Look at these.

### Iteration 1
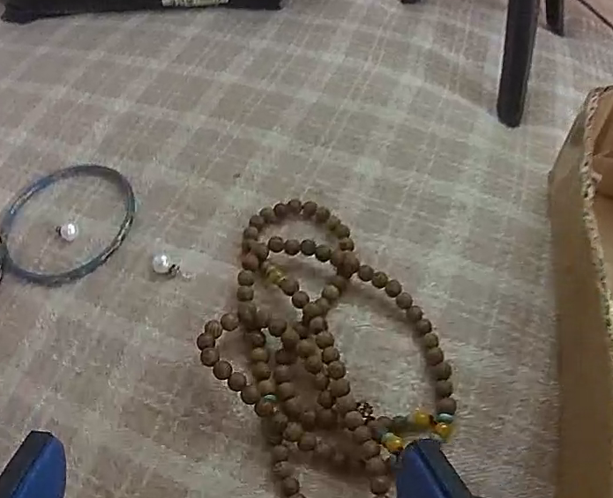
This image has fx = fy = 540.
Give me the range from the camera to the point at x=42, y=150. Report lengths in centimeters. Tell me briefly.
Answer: 26.6 centimeters, roughly.
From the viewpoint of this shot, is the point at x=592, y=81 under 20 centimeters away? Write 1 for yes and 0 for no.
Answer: 0
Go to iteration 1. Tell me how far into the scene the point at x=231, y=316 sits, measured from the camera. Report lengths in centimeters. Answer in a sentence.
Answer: Its depth is about 19.5 centimeters.

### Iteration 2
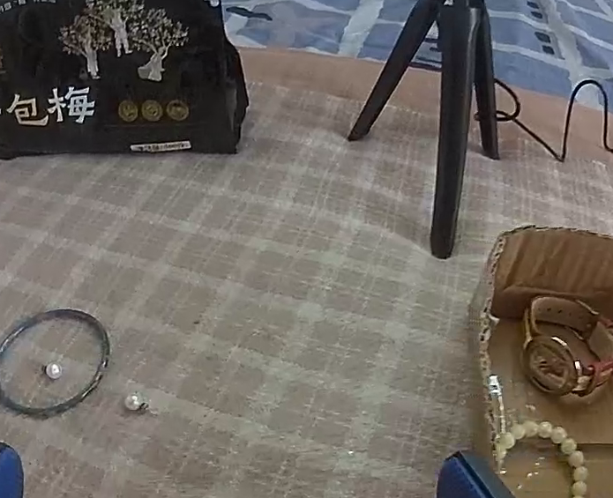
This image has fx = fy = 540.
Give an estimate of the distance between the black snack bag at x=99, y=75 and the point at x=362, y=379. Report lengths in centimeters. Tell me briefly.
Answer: Around 28.3 centimeters, point to point.

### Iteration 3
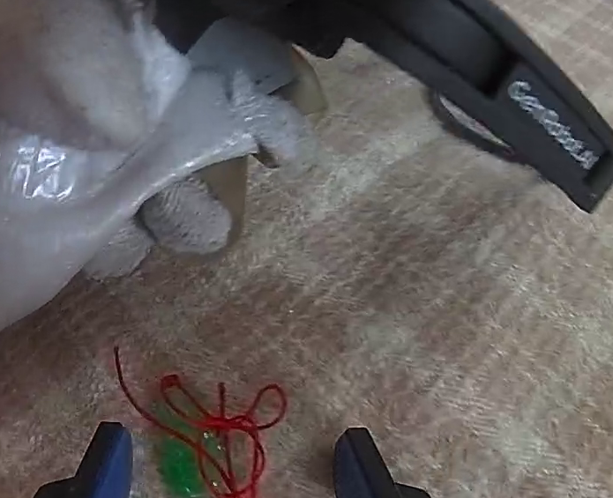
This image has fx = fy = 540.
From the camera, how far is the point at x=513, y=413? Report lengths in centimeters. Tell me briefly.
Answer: Maybe 12.5 centimeters.
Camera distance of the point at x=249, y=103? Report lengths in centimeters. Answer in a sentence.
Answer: The camera is 11.5 centimeters from the point at x=249, y=103.
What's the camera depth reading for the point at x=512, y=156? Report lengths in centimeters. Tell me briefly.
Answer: Estimated at 18.4 centimeters.
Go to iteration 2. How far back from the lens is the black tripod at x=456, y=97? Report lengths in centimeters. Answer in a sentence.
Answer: The black tripod at x=456, y=97 sits about 31.1 centimeters away.
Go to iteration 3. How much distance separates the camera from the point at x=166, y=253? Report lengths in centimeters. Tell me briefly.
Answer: About 16.2 centimeters.
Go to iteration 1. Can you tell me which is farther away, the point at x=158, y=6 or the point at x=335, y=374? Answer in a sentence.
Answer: The point at x=158, y=6, it's more distant.
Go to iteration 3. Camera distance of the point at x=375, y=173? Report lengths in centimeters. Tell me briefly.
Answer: About 17.9 centimeters from the camera.
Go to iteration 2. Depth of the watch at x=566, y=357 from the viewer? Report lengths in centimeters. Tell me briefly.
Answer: Roughly 23.5 centimeters.
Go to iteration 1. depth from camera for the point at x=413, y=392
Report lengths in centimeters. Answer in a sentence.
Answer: That's 19.1 centimeters.
